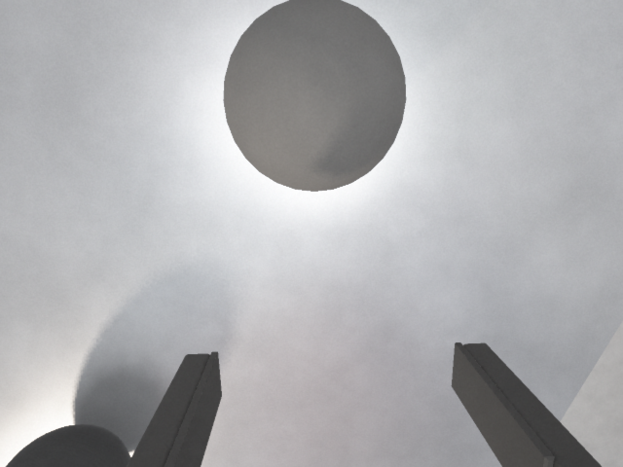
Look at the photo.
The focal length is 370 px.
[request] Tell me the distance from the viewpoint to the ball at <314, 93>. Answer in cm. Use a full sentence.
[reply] The ball at <314, 93> sits 10.6 centimetres from the camera.
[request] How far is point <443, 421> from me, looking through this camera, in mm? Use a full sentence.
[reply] Point <443, 421> is at a depth of 218 millimetres.
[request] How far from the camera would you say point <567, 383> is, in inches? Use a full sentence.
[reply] The depth of point <567, 383> is 8.4 inches.
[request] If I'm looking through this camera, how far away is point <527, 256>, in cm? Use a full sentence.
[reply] Seen from the camera, point <527, 256> lies at a depth of 19.2 centimetres.
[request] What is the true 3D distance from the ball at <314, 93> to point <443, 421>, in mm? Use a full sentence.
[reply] A string stretched from the ball at <314, 93> to point <443, 421> would measure 203 millimetres.
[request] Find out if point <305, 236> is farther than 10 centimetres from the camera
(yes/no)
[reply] Yes
